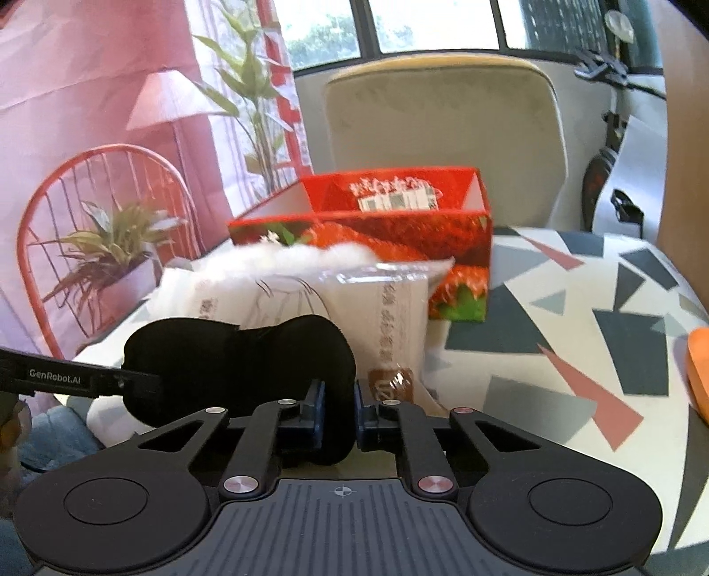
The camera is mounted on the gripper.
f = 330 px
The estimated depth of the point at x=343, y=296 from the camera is 9.9 inches.
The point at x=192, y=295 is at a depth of 12.2 inches.
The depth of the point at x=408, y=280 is 9.7 inches.
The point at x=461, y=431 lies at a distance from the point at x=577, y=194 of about 75.6 inches.
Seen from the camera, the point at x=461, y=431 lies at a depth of 3.1 inches.
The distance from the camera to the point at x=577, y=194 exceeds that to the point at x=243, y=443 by 51.0 inches.
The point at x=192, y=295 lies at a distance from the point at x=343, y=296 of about 6.4 inches.
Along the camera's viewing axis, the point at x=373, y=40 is 53.6 inches out.
